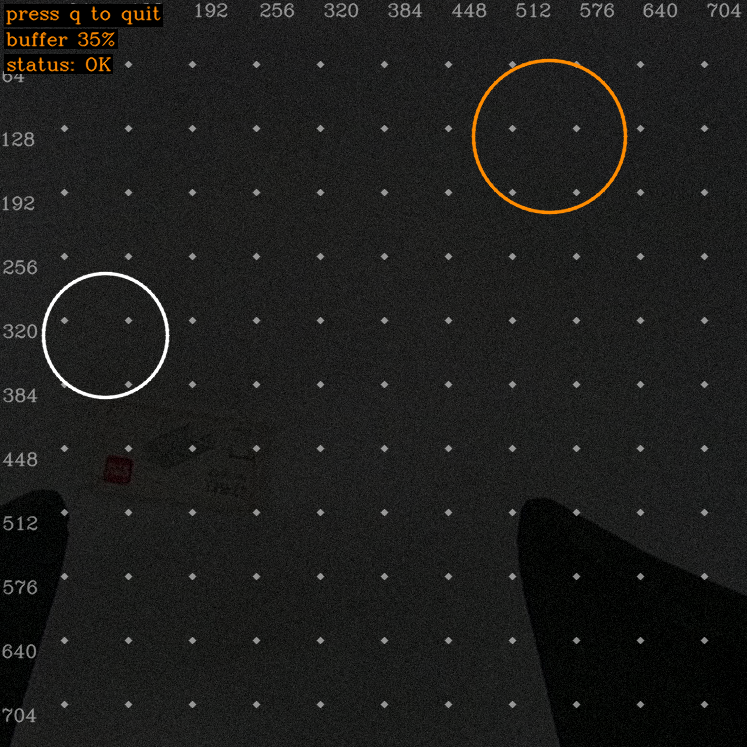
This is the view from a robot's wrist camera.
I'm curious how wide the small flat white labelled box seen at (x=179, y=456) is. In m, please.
0.029 meters
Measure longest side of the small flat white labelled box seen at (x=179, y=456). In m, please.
0.052 meters
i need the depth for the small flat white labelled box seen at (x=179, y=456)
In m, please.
0.240 meters
